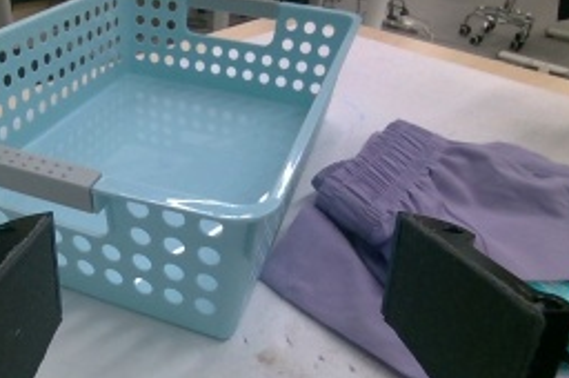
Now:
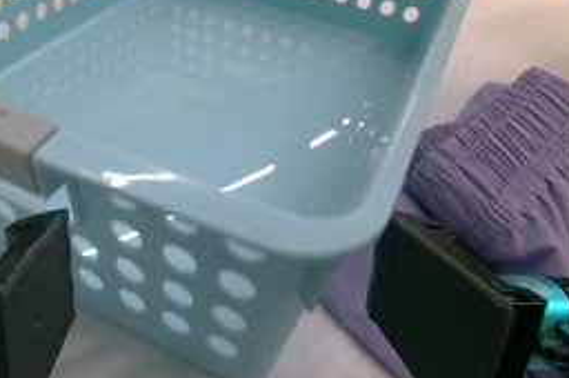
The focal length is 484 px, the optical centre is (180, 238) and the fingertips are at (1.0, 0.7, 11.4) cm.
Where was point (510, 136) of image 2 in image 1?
[381, 165]
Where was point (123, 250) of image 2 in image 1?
[137, 248]
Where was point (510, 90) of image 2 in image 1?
[381, 135]
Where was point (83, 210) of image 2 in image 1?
[113, 224]
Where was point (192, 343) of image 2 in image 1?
[185, 310]
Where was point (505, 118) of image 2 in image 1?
[378, 154]
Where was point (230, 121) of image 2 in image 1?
[191, 174]
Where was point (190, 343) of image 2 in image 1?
[183, 311]
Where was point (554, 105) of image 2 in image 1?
[410, 143]
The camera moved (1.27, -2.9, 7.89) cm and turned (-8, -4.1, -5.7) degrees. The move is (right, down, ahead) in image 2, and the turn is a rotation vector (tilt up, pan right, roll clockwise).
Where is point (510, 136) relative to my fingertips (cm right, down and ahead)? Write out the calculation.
Match in image 1: (381, 165)
Lens distortion: small
Without the rotation = (381, 165) rotated by (8, 4.1, 5.7) degrees = (440, 114)
Parallax in x = 440 − 510 = -70 px
Pixels from centre = 440 − 180 = 260 px
Depth = (focal length × move right − pixels from centre × move ahead) / parallax = (484 × 1.27 − 260 × 7.89) / (-70) = (614.68 − 2051.4) / (-70) = -1436.72 / (-70) = 20.5 cm
Right of the camera ≈ 14.1 cm
Down from the camera ≈ -4.4 cm
From the fingertips = (right, down, depth) − fingertips = (14.1, -4.4, 20.5) − (1.0, 0.7, 11.4) = (13.1, -5.1, 9.1) cm
Would closing now pinch that exact spot? no
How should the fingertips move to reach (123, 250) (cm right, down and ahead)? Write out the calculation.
Match in image 1: (137, 248)
Lens distortion: small
Without the rotation = (137, 248) rotated by (8, 4.1, 5.7) degrees = (174, 178)
Parallax in y = 178 − 250 = -72 px
Pixels from centre = 178 − 238 = -60 px
Depth = (focal length × move down − pixels from centre × move ahead) / parallax = (484 × (-2.9) − (-60) × 7.89) / (-72) = (-1403.6 − (-473.4)) / (-72) = -930.2 / (-72) = 12.9 cm
Right of the camera = (x − centre x) × depth / focal length = (123 − 180) × 12.9 / 484 = -1.5 cm
Down from the camera = (y − centre y) × depth / focal length = (250 − 238) × 12.9 / 484 = 0.3 cm
From the fingertips = (right, down, depth) − fingertips = (-1.5, 0.3, 12.9) − (1.0, 0.7, 11.4) = (-2.5, -0.4, 1.5) cm
Would closing now pinch that exact spot? no
